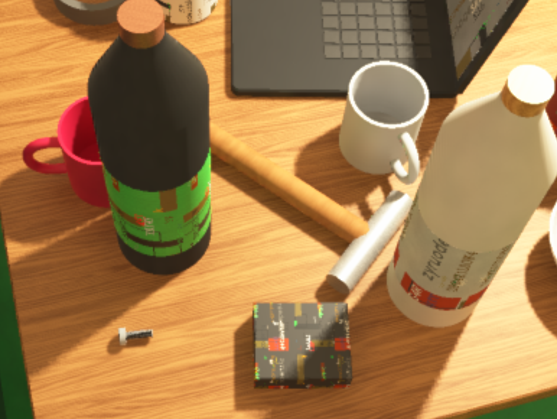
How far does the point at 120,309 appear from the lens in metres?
0.85

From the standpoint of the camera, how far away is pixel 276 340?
32.29 inches

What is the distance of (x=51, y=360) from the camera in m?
0.83

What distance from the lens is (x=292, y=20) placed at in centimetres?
100.8

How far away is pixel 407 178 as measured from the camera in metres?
0.89

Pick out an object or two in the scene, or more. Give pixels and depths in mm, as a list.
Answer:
- hammer [319,208]: 889 mm
- bottle [153,140]: 674 mm

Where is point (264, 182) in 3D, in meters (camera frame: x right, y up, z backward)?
(-0.013, 0.025, -0.906)

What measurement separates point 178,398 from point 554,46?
550 millimetres

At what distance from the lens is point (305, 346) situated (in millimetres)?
819

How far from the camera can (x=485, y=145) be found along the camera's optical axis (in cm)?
64.3

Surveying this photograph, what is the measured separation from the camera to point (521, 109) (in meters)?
0.61

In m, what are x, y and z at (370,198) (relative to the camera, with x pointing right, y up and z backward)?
(0.089, 0.010, -0.924)
